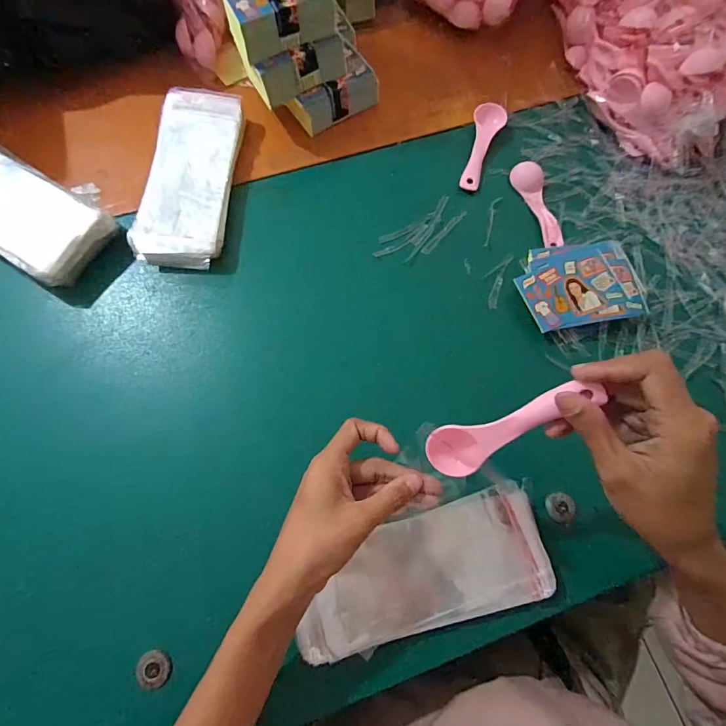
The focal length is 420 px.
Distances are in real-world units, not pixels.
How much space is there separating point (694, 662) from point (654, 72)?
522 millimetres

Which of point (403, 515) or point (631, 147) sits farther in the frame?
point (631, 147)

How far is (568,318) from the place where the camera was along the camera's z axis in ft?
1.296

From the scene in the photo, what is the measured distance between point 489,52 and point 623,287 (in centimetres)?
34.1

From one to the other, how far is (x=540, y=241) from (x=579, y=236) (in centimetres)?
3.9

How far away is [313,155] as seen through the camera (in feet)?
1.549

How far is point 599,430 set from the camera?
23.4cm

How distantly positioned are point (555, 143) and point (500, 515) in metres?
0.410

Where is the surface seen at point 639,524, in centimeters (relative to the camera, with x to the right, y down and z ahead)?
(15.3, 8.9, 23.3)

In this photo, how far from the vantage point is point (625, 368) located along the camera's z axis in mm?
226

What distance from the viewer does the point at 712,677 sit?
0.268 meters

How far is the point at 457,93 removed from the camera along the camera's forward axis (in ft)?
1.626

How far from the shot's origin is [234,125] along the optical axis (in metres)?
0.444

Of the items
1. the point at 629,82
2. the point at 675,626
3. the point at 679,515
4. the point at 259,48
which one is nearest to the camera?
the point at 679,515

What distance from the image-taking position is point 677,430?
212 mm

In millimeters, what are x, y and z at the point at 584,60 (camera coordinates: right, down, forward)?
(256, -349, 487)

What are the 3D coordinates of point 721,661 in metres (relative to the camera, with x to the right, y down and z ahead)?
(0.223, 0.185, 0.262)

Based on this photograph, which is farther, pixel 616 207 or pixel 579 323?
pixel 616 207

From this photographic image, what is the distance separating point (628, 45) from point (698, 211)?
18.8cm

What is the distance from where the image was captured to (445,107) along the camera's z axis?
0.489 meters

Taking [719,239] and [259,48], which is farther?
[719,239]

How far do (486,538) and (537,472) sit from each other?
0.072 metres

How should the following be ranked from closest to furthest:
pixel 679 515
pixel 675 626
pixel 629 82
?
pixel 679 515, pixel 675 626, pixel 629 82
